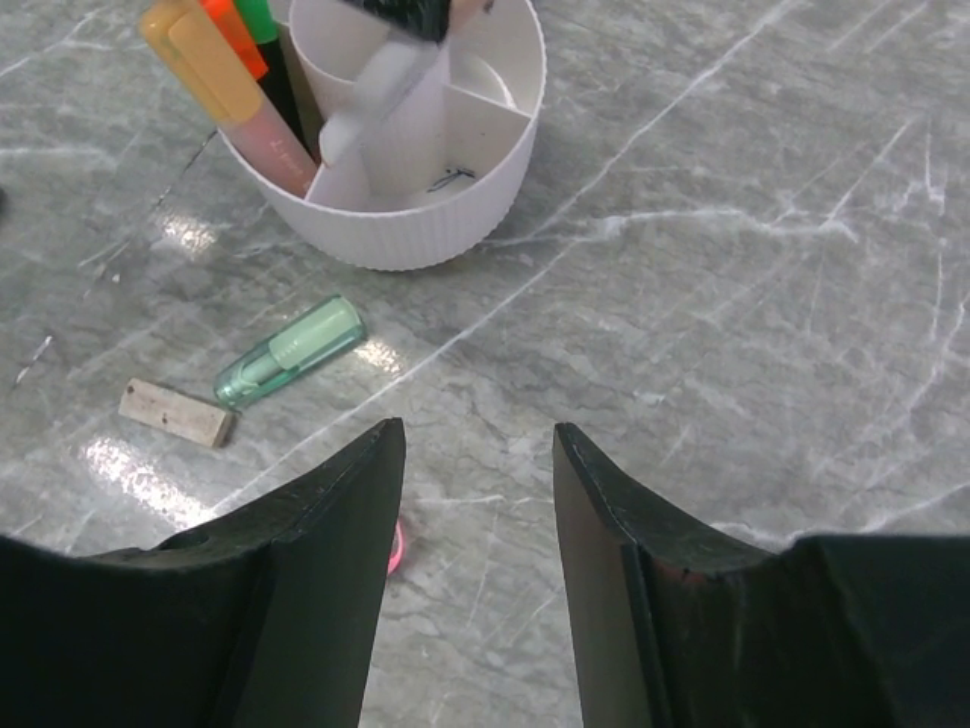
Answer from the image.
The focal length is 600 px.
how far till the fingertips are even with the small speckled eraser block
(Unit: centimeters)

Still 9.6 centimeters.

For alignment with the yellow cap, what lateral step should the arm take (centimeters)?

It's 10.8 centimeters left.

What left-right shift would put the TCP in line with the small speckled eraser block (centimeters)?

Roughly 17.3 centimeters left.

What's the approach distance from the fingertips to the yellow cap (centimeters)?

Looks like 13.9 centimeters.

